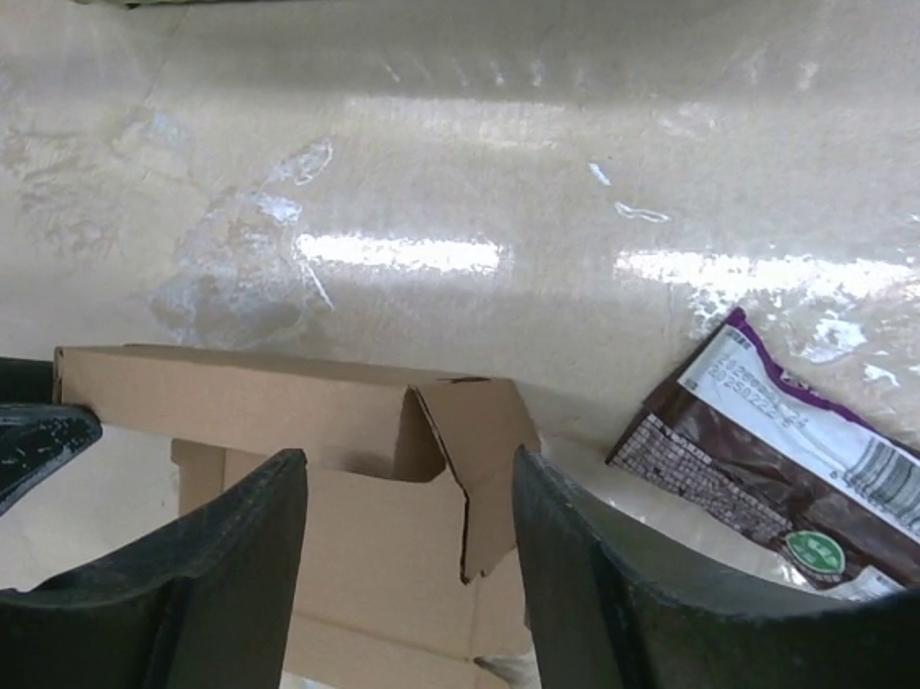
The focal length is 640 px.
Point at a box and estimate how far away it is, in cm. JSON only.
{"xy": [408, 593], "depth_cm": 25.4}
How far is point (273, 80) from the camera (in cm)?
26.1
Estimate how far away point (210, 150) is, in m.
0.28
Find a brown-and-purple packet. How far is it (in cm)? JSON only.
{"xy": [733, 437], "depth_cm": 18.2}
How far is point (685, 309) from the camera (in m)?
0.21
